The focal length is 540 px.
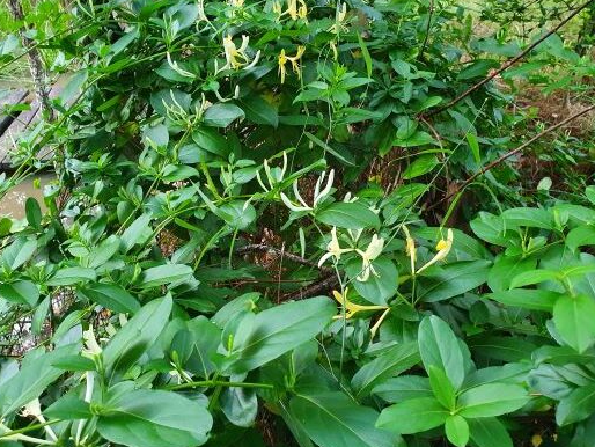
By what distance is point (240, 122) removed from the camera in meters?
0.84

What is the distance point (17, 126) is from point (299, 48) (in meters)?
2.29

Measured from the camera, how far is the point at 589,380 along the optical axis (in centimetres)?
39

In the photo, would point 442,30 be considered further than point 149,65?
Yes

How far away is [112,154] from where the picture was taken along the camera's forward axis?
2.88 feet

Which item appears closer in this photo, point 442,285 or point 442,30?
point 442,285

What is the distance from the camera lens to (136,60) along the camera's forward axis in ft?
2.55

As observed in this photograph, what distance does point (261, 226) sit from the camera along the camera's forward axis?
93cm

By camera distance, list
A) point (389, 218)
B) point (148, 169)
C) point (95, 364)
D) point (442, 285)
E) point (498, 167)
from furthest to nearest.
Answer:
1. point (498, 167)
2. point (148, 169)
3. point (389, 218)
4. point (442, 285)
5. point (95, 364)

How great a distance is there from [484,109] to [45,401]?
0.84 metres

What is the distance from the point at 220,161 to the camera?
72 cm

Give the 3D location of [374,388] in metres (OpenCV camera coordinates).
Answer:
(0.06, 0.13, 0.42)

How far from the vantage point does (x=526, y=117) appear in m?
1.25

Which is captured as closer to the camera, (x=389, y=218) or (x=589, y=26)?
(x=389, y=218)

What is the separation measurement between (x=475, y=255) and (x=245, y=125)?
448mm

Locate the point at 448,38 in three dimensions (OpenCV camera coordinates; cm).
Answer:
(32, -39, 113)

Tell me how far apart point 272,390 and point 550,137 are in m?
1.40

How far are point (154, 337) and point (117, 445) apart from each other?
87mm

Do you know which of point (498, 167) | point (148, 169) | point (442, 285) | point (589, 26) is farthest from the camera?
point (589, 26)

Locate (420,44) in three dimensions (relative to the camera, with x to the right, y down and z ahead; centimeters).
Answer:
(22, -32, 98)

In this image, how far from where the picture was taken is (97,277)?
0.55m

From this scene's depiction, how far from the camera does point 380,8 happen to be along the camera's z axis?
3.30 feet

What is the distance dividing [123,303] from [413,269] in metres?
0.27
